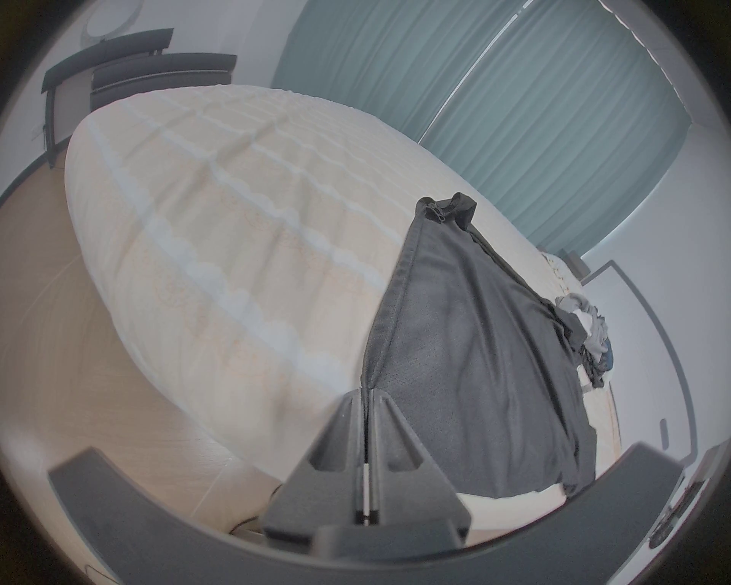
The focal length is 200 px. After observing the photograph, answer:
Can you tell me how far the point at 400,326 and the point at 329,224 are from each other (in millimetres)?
100

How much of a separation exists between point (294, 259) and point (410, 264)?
0.306 feet

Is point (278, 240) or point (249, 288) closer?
point (249, 288)

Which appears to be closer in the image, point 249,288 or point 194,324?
point 194,324

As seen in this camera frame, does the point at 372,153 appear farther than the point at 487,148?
No

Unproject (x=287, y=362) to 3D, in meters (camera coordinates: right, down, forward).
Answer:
(-0.038, 0.034, 0.089)

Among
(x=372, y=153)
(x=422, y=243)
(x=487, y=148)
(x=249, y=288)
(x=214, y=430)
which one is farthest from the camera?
(x=487, y=148)

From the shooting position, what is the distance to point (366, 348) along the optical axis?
4.28 inches

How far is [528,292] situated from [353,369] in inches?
14.03

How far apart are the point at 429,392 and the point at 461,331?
65mm

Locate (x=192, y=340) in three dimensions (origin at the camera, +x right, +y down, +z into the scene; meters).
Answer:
(-0.081, 0.023, 0.073)

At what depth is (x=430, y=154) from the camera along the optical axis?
0.892 metres

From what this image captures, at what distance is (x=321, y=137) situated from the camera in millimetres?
278

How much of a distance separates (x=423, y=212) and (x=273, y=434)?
0.268 meters

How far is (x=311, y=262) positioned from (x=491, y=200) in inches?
67.30

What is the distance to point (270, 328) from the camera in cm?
9.4

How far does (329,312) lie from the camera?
0.372 feet

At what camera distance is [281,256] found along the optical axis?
0.119 m

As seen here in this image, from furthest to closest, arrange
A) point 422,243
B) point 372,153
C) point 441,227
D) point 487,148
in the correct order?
point 487,148
point 372,153
point 441,227
point 422,243

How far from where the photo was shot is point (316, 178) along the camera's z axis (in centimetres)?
19.4

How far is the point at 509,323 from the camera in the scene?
201 millimetres

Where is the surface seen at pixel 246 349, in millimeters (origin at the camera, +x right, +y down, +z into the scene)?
(-57, 28, 84)

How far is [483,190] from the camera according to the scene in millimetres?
1281
